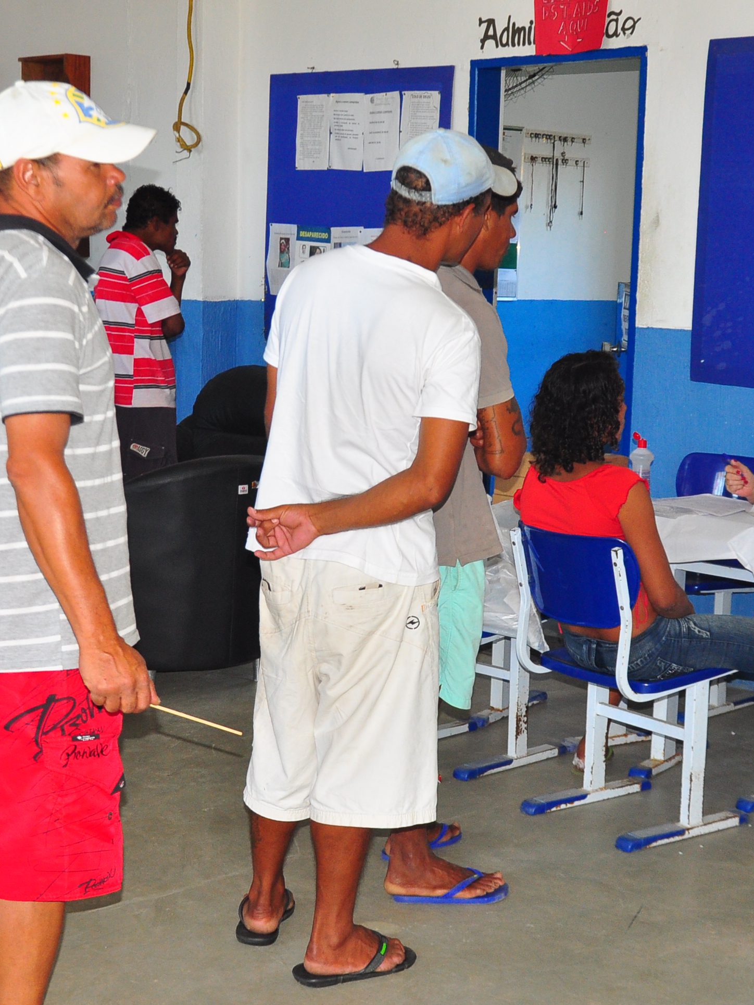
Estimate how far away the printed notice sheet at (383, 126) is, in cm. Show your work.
Edges: (382, 92), (380, 171)
True size: about 33.4 cm
Size in the image = sqrt((382 - 380)^2 + (171 - 92)^2) = 79 px
Focal length: about 1440 px
Depth = focal length * true size / size in the image = 1440 * 33.4 / 79 = 608.8 cm
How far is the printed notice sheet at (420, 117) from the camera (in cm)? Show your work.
Edges: (409, 90), (409, 140)
True size: about 20.7 cm
Size in the image = 140 - 90 = 50 px
Depth = focal length * true size / size in the image = 1440 * 20.7 / 50 = 596.2 cm
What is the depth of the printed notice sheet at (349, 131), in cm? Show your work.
Edges: (347, 93), (346, 170)
True size: about 33.3 cm
Size in the image = sqrt((347 - 346)^2 + (170 - 93)^2) = 77 px
Depth = focal length * true size / size in the image = 1440 * 33.3 / 77 = 622.8 cm
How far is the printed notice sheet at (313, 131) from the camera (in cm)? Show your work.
Edges: (314, 94), (311, 170)
True size: about 33.7 cm
Size in the image = sqrt((314 - 311)^2 + (170 - 94)^2) = 76 px
Depth = focal length * true size / size in the image = 1440 * 33.7 / 76 = 638.5 cm
